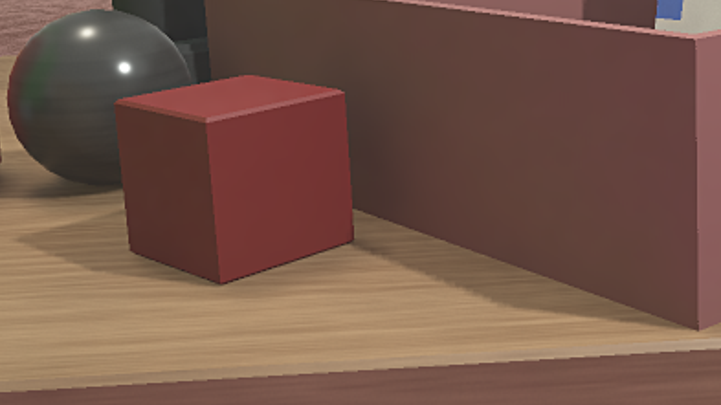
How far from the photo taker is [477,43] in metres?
0.364

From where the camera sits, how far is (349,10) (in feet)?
1.375

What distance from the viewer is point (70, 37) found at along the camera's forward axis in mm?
467

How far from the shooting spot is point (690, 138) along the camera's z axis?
30.1cm

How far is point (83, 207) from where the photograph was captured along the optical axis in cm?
47.0

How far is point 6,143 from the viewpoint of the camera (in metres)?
0.583
